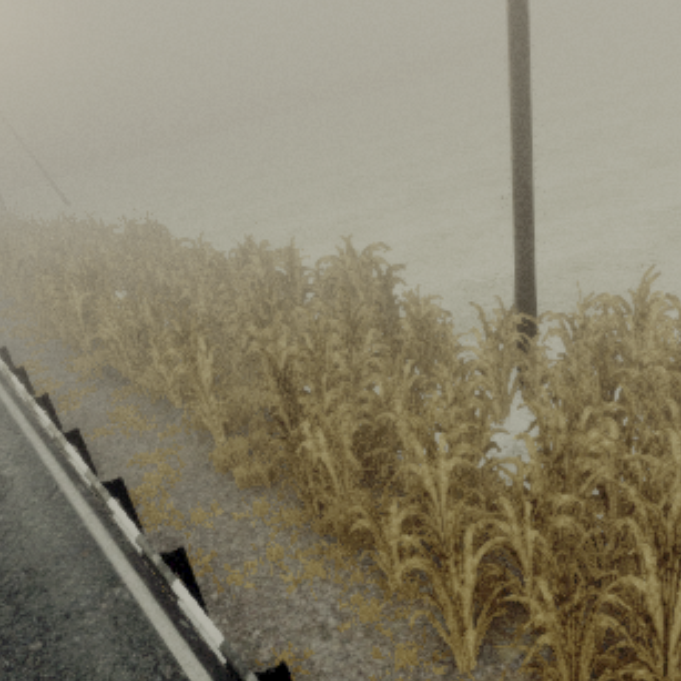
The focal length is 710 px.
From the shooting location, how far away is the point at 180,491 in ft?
31.8

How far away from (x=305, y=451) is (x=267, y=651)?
8.03 ft

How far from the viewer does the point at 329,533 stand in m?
8.16

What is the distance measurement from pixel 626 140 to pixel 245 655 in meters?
25.5

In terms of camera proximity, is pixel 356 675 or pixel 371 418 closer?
pixel 356 675

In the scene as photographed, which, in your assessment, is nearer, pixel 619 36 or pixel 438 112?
pixel 438 112

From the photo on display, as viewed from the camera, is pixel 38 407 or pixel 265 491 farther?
pixel 38 407

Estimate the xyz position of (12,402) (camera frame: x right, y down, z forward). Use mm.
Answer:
(-6742, 1285, 13833)

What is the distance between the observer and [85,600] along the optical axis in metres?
7.55

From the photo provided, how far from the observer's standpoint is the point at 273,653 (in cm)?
657

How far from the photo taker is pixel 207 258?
730 inches

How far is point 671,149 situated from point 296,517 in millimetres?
21034

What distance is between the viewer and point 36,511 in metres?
9.57

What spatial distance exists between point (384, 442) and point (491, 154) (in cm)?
2410

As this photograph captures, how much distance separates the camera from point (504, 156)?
29791 mm

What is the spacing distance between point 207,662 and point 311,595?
1.31m

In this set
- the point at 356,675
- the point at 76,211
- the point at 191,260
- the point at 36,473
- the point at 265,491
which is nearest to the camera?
the point at 356,675

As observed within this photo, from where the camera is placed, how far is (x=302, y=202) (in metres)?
30.3

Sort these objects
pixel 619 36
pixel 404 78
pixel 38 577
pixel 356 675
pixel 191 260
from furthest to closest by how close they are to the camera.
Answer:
pixel 404 78 > pixel 619 36 > pixel 191 260 > pixel 38 577 > pixel 356 675

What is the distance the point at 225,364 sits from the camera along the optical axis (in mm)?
13481

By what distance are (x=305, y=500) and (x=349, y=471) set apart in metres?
0.75
